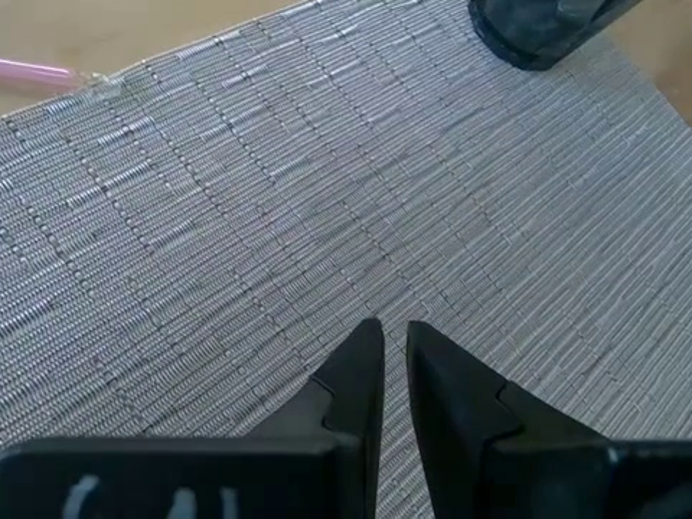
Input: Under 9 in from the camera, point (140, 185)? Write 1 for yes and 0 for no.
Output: 1
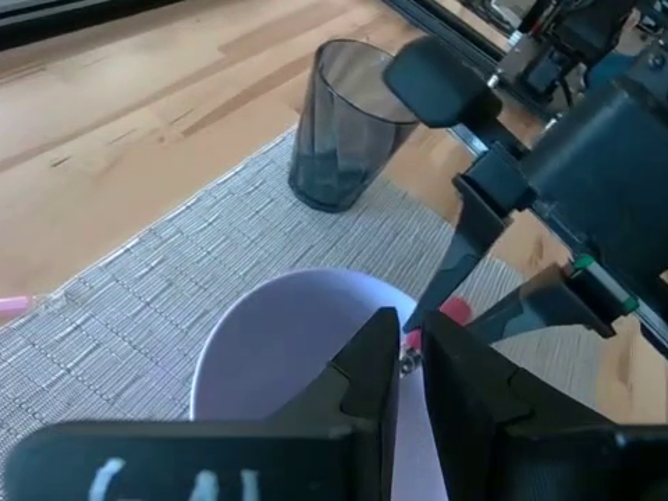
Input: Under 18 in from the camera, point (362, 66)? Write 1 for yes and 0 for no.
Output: 1
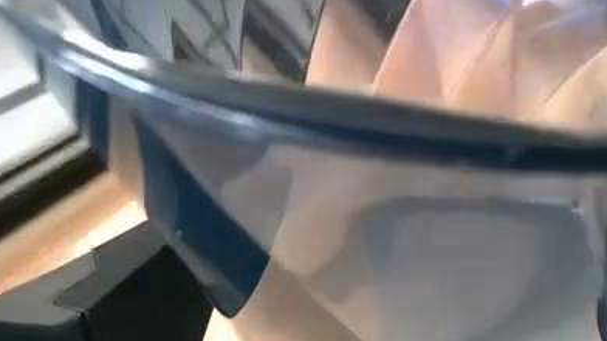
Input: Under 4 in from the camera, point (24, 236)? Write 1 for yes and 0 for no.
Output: 0
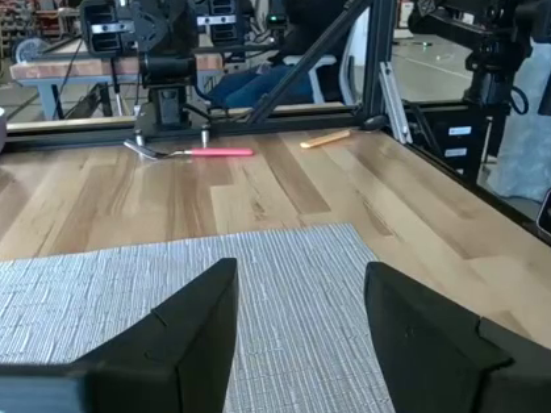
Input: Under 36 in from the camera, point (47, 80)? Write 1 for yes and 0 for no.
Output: 0
